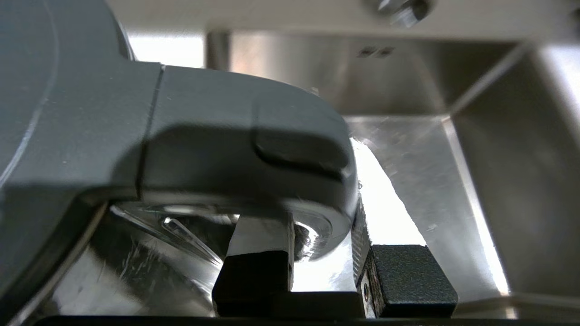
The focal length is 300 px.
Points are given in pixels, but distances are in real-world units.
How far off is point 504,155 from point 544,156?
61 mm

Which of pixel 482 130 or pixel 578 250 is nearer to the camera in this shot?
pixel 578 250

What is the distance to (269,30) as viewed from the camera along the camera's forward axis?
13.91 inches

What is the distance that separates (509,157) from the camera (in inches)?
18.75

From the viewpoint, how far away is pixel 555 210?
0.415 m

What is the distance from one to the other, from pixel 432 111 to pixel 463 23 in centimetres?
20.3

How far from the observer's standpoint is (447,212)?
0.532 metres

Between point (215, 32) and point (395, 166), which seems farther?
point (395, 166)

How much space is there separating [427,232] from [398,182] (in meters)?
0.100

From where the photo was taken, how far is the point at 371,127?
1.896ft

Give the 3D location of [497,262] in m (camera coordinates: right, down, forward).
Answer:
(0.365, 0.168, 0.510)

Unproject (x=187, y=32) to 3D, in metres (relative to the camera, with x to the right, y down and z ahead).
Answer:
(-0.118, -0.155, 0.337)

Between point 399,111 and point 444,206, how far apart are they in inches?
7.76

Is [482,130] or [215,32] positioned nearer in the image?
[215,32]

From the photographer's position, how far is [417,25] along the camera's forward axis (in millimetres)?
388

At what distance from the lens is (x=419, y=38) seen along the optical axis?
395 mm

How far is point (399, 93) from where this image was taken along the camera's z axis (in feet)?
1.678

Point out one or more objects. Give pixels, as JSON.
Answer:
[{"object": "electric kettle", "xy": [204, 144]}]
